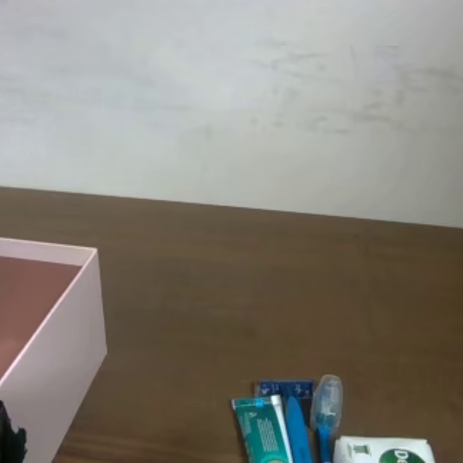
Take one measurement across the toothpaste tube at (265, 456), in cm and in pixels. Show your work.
Actual size ≈ 2.4 cm
Endpoints: (249, 460), (289, 452)
Size in the image = sqrt((289 - 249)^2 + (460 - 452)^2) = 41 px
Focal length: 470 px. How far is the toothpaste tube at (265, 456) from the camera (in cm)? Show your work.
Depth = focal length * actual size / size in the image = 470 * 2.4 / 41 = 27.5 cm
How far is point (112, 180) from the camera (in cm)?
63.3
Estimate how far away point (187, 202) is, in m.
0.64
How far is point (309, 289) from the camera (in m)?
0.47
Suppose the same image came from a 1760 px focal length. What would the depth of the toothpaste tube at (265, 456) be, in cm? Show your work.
Depth = focal length * actual size / size in the image = 1760 * 2.4 / 41 = 103.0 cm
